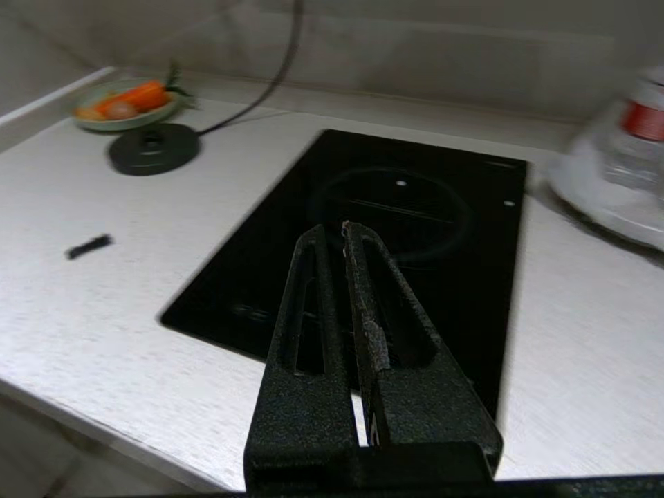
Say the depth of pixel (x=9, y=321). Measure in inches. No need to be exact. 16 in
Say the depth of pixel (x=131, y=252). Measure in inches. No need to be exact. 19 in
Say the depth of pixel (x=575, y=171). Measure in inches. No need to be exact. 20 in
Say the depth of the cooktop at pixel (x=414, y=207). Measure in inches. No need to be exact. 21 in
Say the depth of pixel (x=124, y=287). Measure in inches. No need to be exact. 17 in
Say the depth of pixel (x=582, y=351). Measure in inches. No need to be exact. 15 in
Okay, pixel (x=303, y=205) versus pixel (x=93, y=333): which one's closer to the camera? pixel (x=93, y=333)
